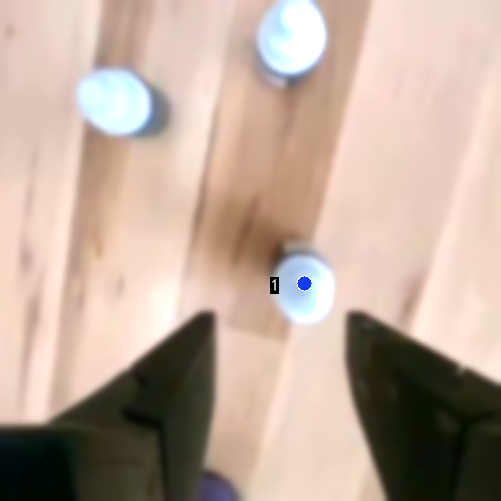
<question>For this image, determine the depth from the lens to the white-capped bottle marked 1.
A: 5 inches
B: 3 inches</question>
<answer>A</answer>
